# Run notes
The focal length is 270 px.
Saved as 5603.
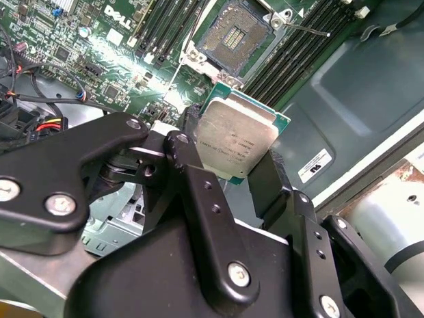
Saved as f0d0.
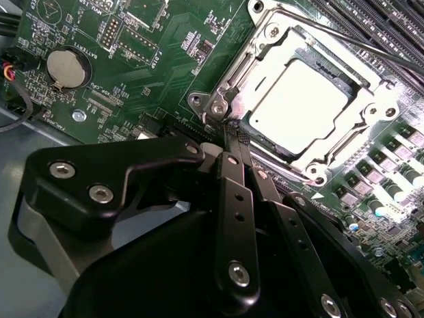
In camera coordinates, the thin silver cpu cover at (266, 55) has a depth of 13.2 cm.
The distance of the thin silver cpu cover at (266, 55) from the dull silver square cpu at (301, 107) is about 3.3 cm.
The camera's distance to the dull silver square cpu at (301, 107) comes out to 14.4 cm.
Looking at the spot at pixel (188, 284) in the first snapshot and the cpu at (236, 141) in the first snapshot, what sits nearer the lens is the spot at pixel (188, 284) in the first snapshot.
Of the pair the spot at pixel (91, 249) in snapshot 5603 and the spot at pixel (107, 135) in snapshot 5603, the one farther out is the spot at pixel (91, 249) in snapshot 5603.
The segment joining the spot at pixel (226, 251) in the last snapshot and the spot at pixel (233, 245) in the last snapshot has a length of 0.3 cm.
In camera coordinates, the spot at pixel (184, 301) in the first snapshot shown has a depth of 5.9 cm.
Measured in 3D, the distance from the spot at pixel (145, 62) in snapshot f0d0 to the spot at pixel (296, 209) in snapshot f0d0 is 10.5 cm.
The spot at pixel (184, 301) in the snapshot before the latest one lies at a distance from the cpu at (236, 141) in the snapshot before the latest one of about 10.1 cm.
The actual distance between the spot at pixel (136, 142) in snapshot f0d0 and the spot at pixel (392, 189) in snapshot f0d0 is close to 16.2 cm.
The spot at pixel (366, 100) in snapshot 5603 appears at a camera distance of 20.9 cm.
